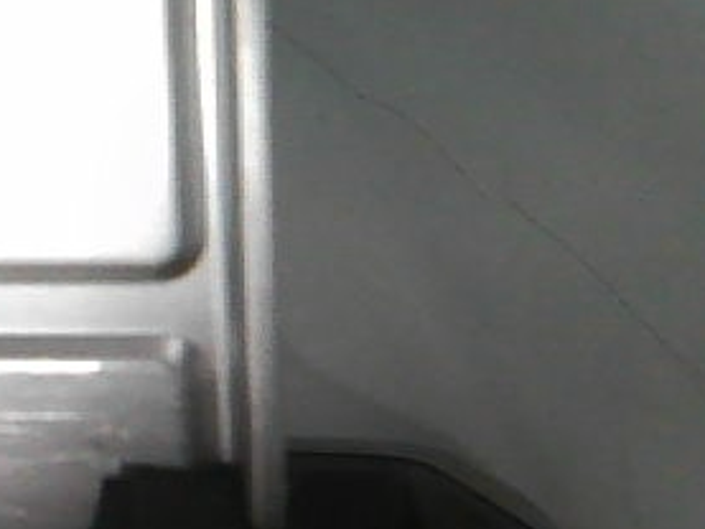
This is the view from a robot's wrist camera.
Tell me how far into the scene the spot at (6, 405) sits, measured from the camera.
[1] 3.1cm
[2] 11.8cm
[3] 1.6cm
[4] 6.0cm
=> [2]
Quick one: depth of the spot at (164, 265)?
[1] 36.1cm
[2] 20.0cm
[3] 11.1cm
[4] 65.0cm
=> [3]
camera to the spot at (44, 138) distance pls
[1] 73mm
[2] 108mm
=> [2]
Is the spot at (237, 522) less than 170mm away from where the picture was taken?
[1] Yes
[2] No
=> [1]
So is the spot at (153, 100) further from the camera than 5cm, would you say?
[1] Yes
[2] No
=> [1]
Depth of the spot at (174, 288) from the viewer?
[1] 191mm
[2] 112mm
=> [2]
